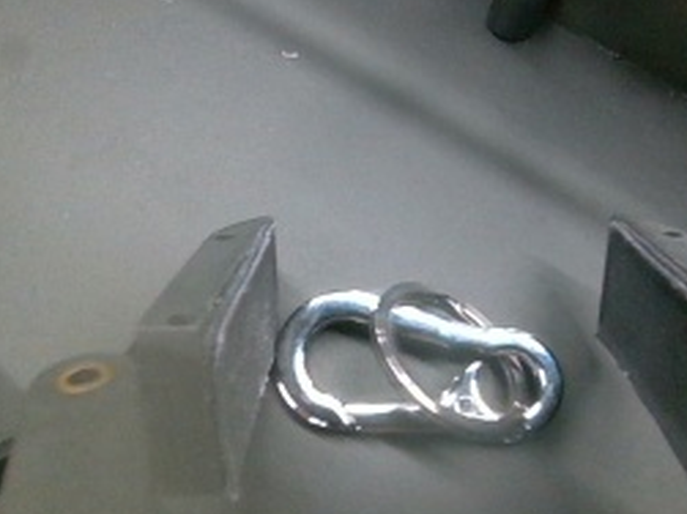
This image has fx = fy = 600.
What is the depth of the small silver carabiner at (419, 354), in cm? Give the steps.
Actual size ~ 2.6 cm
Endpoints: (415, 431), (424, 287)
Apparent size = sqrt((424 - 415)**2 + (431 - 287)**2) = 144 px
Depth = focal length * actual size / apparent size = 600 * 2.6 / 144 = 10.8 cm
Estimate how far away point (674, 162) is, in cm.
13.2
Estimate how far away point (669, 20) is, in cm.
12.9
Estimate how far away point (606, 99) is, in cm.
13.7
